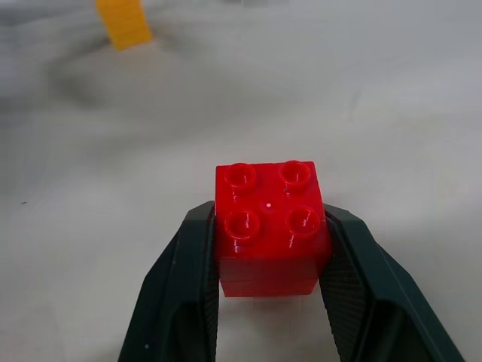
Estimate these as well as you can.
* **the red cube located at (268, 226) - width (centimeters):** 2.9
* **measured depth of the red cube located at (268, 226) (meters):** 0.077
